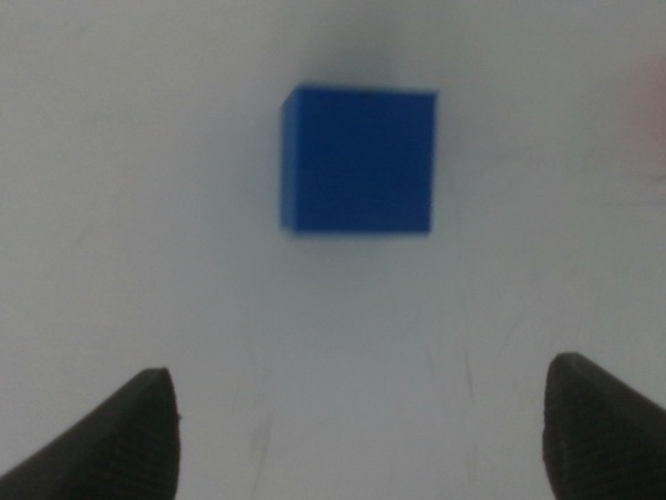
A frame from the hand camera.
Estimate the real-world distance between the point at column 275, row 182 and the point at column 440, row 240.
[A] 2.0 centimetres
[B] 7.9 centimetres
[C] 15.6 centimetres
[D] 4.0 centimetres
B
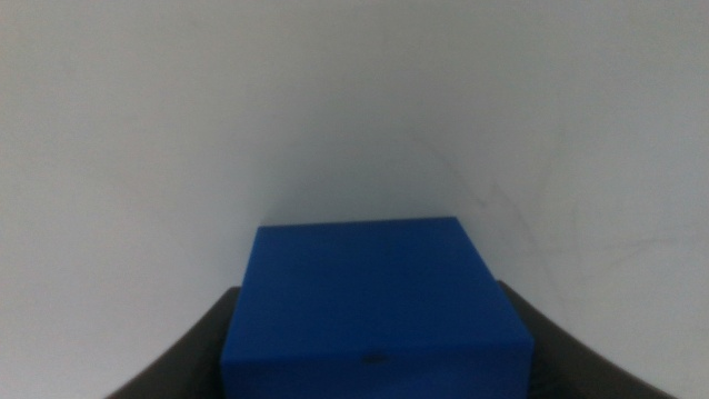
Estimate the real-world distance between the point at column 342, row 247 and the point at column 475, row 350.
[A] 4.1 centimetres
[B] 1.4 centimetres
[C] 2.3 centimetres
A
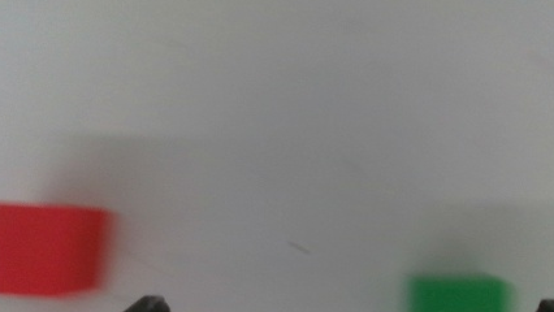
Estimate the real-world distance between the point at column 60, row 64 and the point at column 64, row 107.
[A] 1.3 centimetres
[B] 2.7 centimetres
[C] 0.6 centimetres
B
